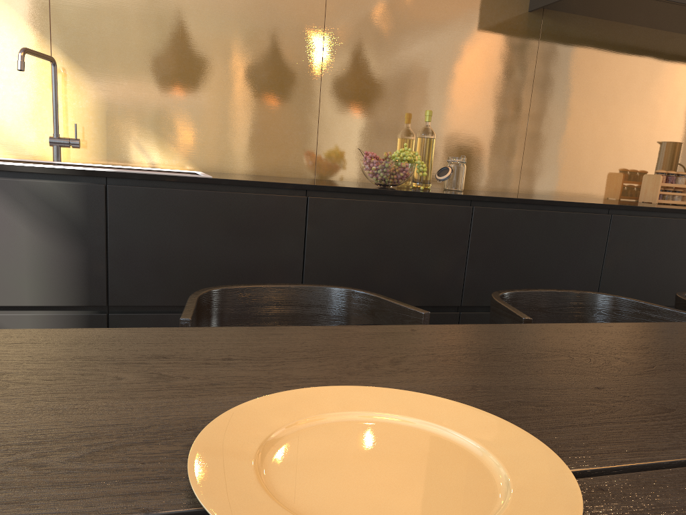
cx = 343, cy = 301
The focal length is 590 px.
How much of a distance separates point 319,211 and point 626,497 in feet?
5.17

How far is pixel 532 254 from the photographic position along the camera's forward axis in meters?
2.30

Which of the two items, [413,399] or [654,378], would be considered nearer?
[413,399]

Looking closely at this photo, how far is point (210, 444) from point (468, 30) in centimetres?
268

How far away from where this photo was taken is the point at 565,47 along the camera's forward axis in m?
2.91

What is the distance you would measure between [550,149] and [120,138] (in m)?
2.05

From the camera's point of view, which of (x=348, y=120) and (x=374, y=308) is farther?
(x=348, y=120)

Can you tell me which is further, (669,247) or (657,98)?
(657,98)

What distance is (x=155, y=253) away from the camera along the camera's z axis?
1.88 meters

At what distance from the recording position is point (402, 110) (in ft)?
8.98

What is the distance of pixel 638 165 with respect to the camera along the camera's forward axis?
126 inches

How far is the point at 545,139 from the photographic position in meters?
3.00

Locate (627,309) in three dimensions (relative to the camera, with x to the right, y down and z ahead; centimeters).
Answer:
(76, 2, 159)

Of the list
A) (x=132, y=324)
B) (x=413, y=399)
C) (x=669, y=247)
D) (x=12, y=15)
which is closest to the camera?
(x=413, y=399)

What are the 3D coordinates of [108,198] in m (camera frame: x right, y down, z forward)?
(-0.71, -0.31, 1.80)

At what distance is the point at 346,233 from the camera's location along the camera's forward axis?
80.9 inches

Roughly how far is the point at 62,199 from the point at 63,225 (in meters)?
0.08

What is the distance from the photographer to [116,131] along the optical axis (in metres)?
2.40

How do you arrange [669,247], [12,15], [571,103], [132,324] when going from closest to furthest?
[132,324] < [12,15] < [669,247] < [571,103]

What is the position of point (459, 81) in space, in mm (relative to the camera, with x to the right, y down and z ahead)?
(546, -1036, 2785)

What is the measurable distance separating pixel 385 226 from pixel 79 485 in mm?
1689

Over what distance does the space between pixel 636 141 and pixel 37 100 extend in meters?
2.88

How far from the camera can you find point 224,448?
21.9 inches
